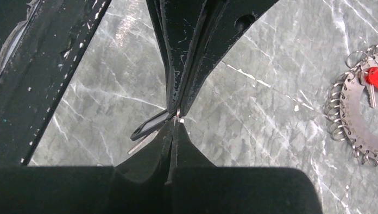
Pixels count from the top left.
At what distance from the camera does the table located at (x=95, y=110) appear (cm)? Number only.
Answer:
26.3
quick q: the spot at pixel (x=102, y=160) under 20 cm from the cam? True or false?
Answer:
false
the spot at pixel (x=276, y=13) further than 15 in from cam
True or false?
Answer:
false
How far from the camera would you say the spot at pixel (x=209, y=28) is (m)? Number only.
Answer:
0.098
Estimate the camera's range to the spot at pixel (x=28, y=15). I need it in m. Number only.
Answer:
0.245
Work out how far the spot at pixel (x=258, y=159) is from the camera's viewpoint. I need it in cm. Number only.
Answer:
28.9
